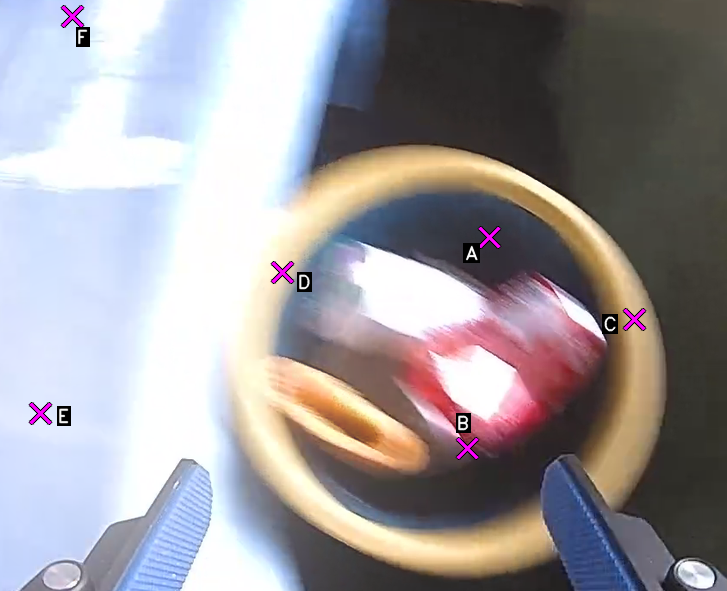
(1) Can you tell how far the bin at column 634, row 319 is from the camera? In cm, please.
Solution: 27.5 cm
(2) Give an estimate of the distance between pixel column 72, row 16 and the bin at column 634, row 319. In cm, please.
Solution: 43.4 cm
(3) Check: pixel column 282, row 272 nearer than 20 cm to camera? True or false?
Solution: false
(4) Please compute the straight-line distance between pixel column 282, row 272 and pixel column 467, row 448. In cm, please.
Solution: 13.9 cm
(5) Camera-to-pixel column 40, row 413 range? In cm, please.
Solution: 21.3 cm
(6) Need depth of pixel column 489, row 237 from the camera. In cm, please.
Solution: 33.1 cm
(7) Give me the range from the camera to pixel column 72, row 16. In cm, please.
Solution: 31.3 cm
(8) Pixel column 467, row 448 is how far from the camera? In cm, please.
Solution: 27.7 cm
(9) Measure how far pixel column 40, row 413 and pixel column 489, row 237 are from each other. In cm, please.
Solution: 27.8 cm
